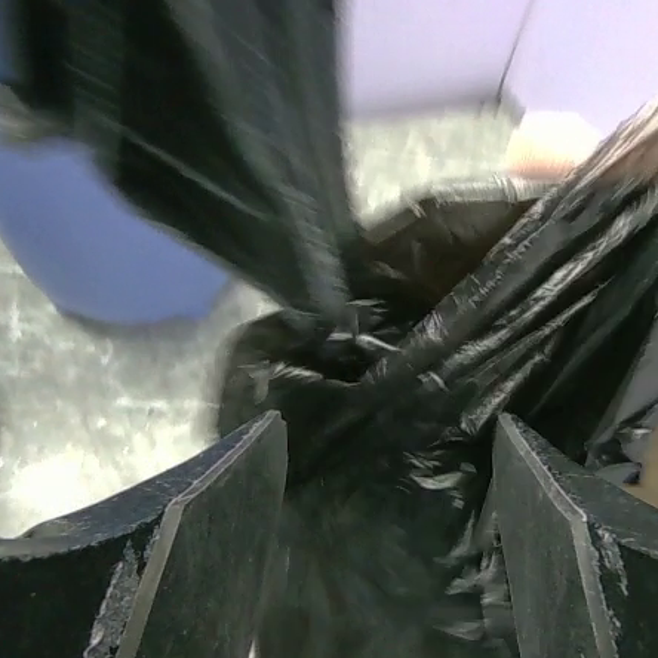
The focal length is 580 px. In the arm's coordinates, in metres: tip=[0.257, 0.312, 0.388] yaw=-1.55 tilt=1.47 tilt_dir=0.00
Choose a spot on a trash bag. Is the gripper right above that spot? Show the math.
Trash bag: pixel (200, 102)
Going straight down, the gripper lands at: (309, 638)
Error right in the picture ≈ -0.052 m
Error up in the picture ≈ 0.050 m
Picture right, in the arm's axes = (cos(yaw), sin(yaw)) = (cos(-1.55), sin(-1.55)) = (0.021, -1.000)
Picture up, in the arm's axes = (-sin(yaw), cos(yaw)) = (1.000, 0.021)
Move = error right × picture right + error up × picture up = -0.052 × (0.021, -1.000) + 0.050 × (1.000, 0.021) = (0.049, 0.053) m
Target = tip + move = (0.257, 0.312) + (0.049, 0.053) = (0.306, 0.365) m
Length of the move = √(0.049² + 0.053²) = 0.072 m
Lined up (within 0.02 m)? 0.072 ≥ 0.02, so no
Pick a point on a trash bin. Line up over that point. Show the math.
Trash bin: pixel (108, 267)
Going straight down, the gripper lands at: (309, 638)
Error right in the picture ≈ -0.190 m
Error up in the picture ≈ 0.245 m
Picture right, in the arm's axes = (cos(yaw), sin(yaw)) = (cos(-1.55), sin(-1.55)) = (0.021, -1.000)
Picture up, in the arm's axes = (-sin(yaw), cos(yaw)) = (1.000, 0.021)
Move = error right × picture right + error up × picture up = -0.190 × (0.021, -1.000) + 0.245 × (1.000, 0.021) = (0.241, 0.195) m
Target = tip + move = (0.257, 0.312) + (0.241, 0.195) = (0.498, 0.507) m
Length of the move = √(0.241² + 0.195²) = 0.310 m
Lined up before moving (within 0.02 m)? 0.310 ≥ 0.02, so no
